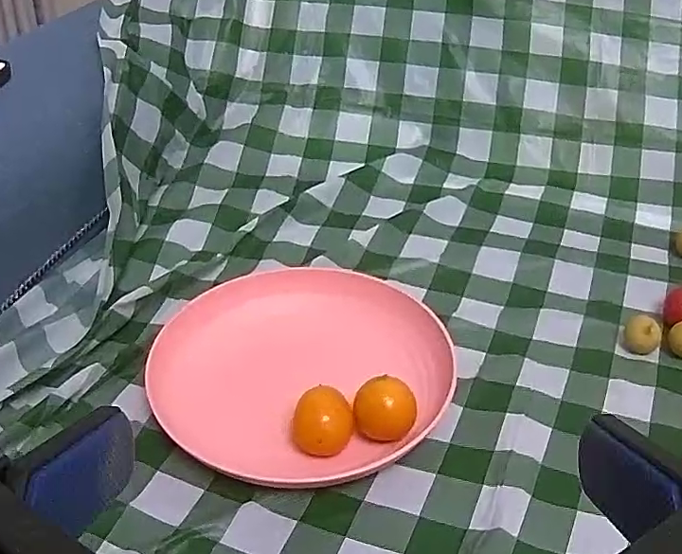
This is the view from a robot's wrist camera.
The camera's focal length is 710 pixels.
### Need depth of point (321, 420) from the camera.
39.9 cm

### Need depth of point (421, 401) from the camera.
43.2 cm

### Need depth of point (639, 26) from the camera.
62.9 cm

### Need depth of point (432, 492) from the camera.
38.7 cm

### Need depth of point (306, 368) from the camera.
46.8 cm

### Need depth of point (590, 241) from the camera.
57.5 cm

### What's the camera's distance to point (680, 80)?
61.9 cm

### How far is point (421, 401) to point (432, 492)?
6.4 cm

